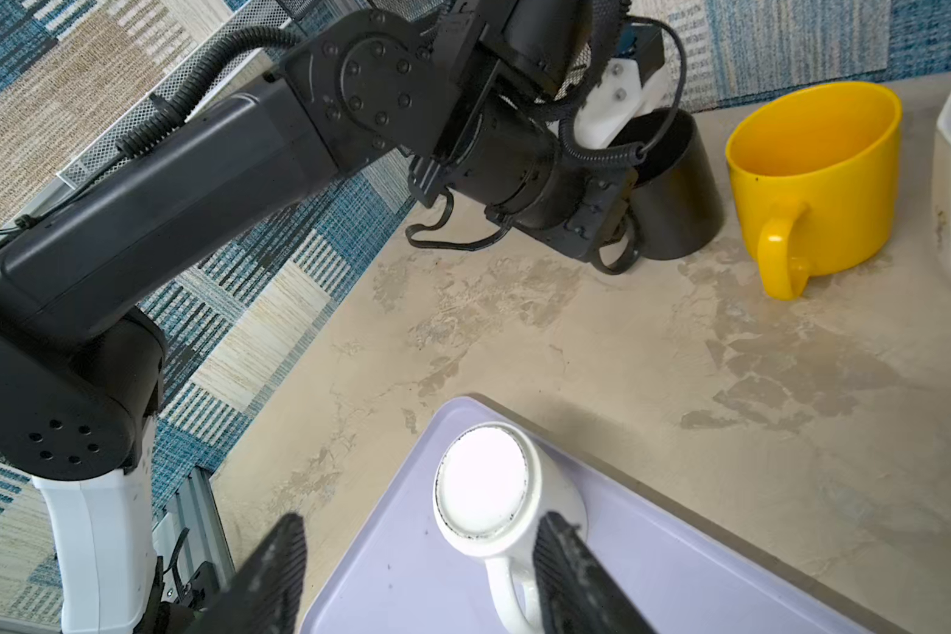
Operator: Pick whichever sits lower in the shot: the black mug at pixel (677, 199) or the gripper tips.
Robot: the gripper tips
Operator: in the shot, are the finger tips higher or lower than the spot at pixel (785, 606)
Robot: higher
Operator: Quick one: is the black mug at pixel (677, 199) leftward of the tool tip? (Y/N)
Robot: N
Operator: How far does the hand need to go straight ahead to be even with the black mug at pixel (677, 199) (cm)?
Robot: 26.4
